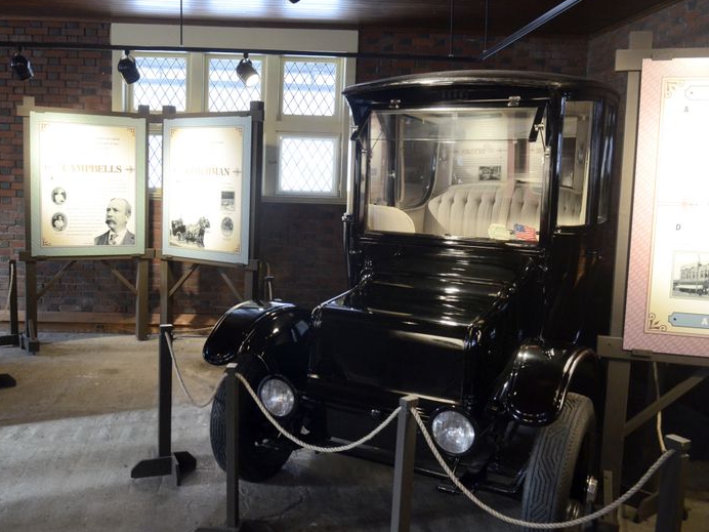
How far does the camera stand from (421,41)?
682 centimetres

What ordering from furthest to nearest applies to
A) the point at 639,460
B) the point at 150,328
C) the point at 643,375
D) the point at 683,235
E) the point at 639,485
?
the point at 150,328, the point at 643,375, the point at 639,460, the point at 683,235, the point at 639,485

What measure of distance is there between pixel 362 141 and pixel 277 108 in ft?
11.3

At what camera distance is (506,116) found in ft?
10.6

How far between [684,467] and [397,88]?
212 cm

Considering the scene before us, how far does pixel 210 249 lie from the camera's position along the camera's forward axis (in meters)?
5.89

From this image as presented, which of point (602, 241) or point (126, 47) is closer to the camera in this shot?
point (602, 241)

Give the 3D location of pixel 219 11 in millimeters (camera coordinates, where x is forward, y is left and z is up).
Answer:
(6281, 1248, 2352)

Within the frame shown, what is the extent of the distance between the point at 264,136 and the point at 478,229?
372cm

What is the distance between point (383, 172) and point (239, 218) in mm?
2337

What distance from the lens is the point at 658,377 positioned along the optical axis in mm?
3308

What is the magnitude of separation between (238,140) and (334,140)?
1436 mm

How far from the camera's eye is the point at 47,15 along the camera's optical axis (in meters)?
6.51

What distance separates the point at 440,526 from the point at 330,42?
4.98 m

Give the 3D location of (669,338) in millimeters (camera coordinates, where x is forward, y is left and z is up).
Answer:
(2982, -1358, -314)

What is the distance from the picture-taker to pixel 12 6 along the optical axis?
6186 millimetres

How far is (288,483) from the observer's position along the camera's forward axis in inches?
134

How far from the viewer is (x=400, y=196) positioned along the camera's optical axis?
3.71 meters

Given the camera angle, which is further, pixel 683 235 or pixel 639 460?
pixel 639 460

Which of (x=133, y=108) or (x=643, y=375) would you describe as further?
(x=133, y=108)

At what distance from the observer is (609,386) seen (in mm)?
3113

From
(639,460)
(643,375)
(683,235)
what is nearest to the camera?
(683,235)

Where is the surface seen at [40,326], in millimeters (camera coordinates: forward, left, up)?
(6520, 3033, -584)
